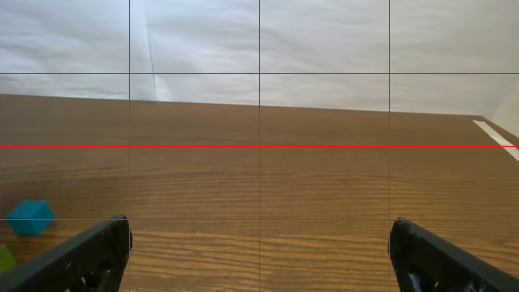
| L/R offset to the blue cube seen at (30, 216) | 25.3 cm left |
